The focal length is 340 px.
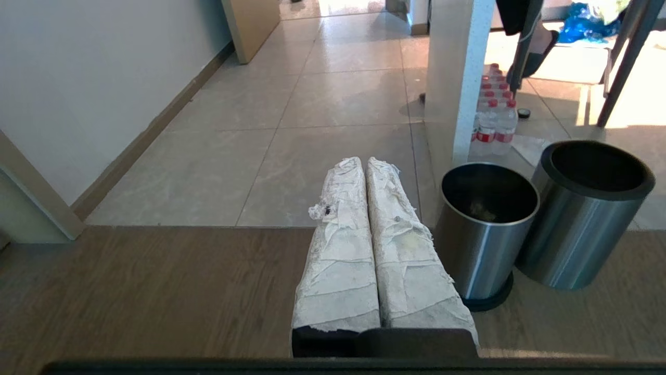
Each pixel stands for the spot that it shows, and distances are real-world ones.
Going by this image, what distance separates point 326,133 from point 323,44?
1.190 m

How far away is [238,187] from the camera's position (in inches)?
50.23

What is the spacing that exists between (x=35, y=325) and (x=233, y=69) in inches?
68.34

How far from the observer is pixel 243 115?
170.5cm

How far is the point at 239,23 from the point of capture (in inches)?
82.97

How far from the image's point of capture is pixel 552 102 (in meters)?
1.494

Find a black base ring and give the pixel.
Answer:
(492,301)

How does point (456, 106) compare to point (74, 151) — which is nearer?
point (456, 106)

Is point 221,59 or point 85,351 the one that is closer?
point 85,351

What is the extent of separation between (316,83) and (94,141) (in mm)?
1102

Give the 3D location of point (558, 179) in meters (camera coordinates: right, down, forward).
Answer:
(0.483, -0.023, 0.713)

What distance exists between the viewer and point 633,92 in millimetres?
1498

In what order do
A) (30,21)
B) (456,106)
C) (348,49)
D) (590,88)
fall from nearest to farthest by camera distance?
(456,106)
(30,21)
(590,88)
(348,49)

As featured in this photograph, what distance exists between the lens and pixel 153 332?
875 millimetres

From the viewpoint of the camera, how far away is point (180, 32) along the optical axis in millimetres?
1849

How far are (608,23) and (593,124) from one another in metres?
1.049

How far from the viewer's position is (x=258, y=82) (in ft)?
6.544

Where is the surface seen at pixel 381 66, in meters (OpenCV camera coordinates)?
(0.285, -0.725, 1.980)
